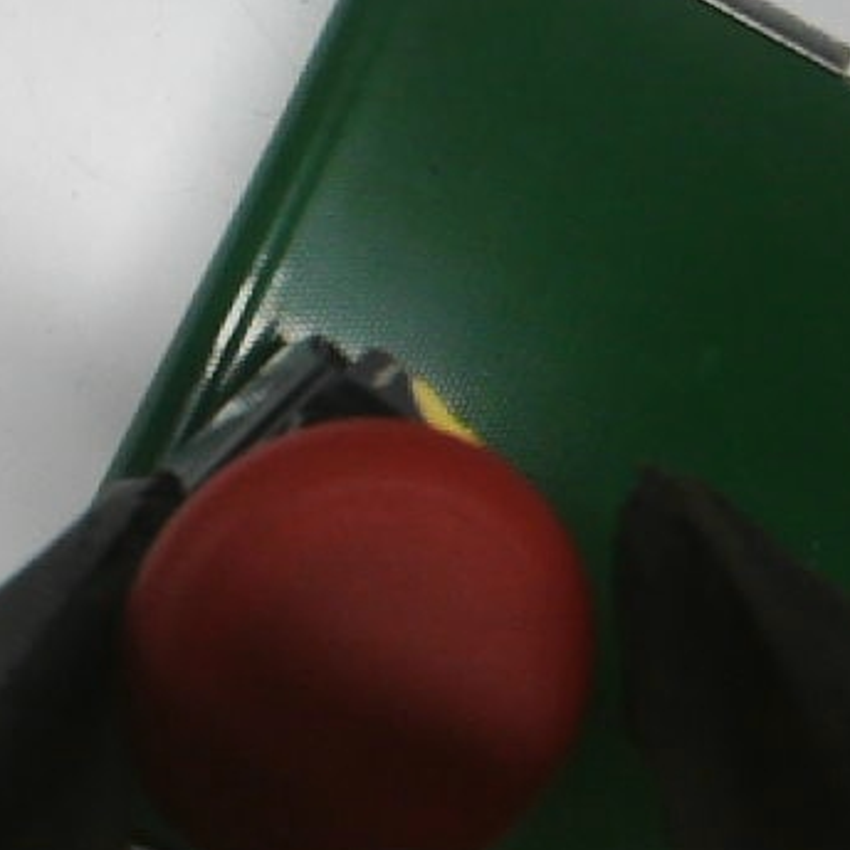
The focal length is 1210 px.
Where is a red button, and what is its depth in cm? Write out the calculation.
Location: (361, 643)
Edges: (135, 706), (583, 592)
Size in pixels = sqrt((583 - 135)^2 + (706 - 592)^2) = 462 px
True size ≈ 3.9 cm
Distance = focal length * true size / size in pixels = 1210 * 3.9 / 462 = 10.2 cm
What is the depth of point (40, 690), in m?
0.086
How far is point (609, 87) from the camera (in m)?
0.192
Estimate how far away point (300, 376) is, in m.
0.149
